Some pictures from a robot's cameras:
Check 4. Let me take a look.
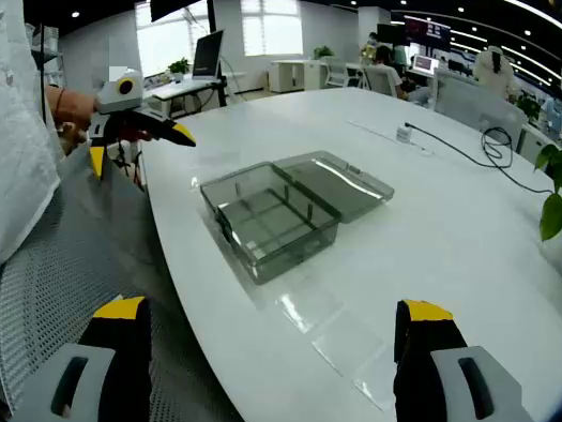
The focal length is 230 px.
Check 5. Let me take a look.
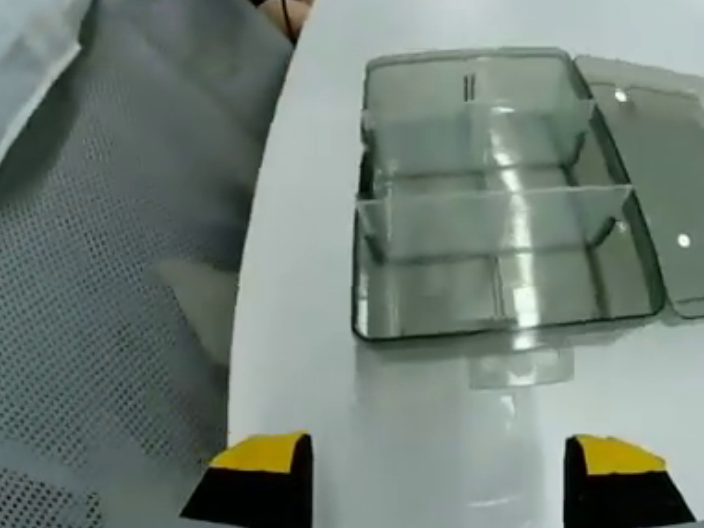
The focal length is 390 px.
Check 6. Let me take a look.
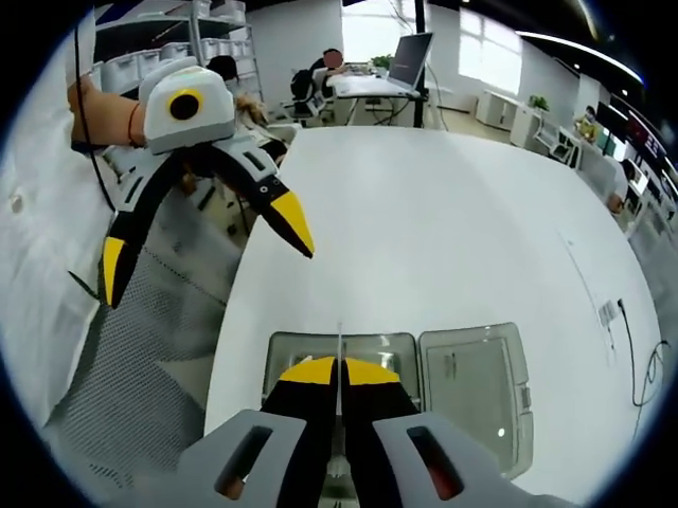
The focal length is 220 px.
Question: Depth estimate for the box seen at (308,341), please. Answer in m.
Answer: It's 0.171 metres away.

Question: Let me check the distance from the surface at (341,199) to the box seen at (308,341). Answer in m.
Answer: About 0.248 metres, straight-line.

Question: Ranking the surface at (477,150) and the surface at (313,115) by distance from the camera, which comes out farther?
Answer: It's the surface at (313,115).

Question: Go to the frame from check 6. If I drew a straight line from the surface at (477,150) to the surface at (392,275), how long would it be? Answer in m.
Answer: That's roughly 0.525 metres.

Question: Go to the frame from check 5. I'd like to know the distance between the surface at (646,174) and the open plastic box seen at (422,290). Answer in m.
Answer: Estimated: 0.131 metres.

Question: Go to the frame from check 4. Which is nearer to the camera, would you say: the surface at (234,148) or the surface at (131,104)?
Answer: The surface at (131,104) is in front.

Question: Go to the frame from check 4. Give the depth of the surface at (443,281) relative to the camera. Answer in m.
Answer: Approximately 0.214 metres.

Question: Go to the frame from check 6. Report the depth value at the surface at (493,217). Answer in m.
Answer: Around 0.317 metres.

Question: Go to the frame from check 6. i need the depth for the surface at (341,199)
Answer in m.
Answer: Roughly 0.356 metres.

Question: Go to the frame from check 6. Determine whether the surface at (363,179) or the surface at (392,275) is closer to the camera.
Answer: Going with the surface at (392,275).

